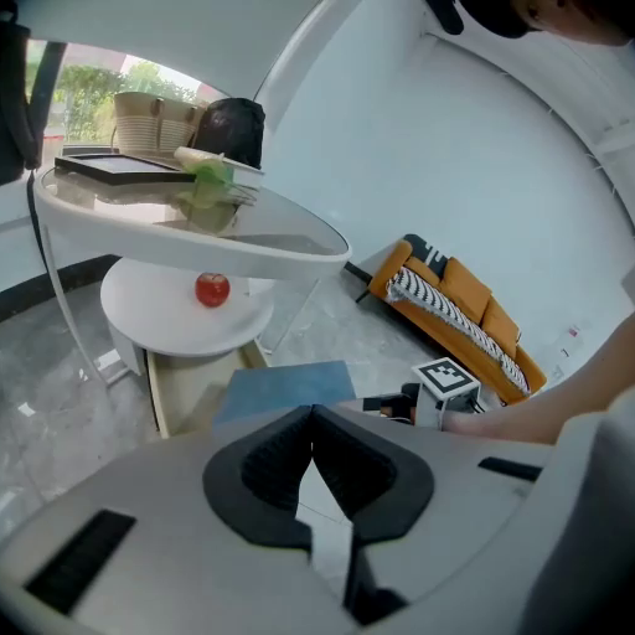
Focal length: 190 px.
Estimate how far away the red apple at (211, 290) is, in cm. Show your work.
True size ~ 7.8 cm
Opposite edges: (195, 290), (230, 290)
Size in the image = 230 - 195 = 35 px
Depth = focal length * true size / size in the image = 190 * 7.8 / 35 = 42.3 cm
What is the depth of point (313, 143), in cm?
139.6
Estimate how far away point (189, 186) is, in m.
0.23
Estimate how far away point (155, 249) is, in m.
0.11
